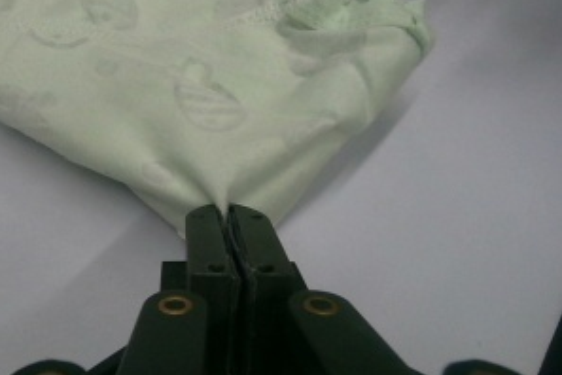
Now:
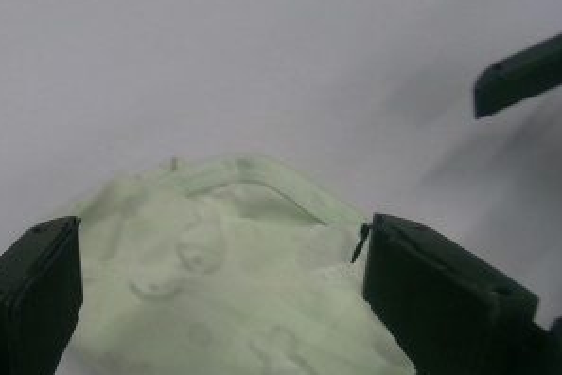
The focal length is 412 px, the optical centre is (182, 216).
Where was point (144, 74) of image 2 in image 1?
out of view
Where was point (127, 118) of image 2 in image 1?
out of view
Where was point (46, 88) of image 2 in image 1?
out of view
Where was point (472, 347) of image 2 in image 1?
on the gripper
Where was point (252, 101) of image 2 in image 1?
out of view
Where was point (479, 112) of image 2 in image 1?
out of view
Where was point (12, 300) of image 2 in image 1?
on the gripper
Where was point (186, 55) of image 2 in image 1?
out of view
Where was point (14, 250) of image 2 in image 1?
on the gripper
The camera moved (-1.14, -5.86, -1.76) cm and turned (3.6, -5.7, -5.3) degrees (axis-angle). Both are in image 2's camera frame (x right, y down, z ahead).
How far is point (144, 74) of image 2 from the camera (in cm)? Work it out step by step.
Same point in image 1: out of view, so can't triangulate
Estimated depth ~ 22.2 cm
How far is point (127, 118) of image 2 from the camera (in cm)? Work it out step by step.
Same point in image 1: out of view, so can't triangulate
Estimated depth ~ 20.6 cm
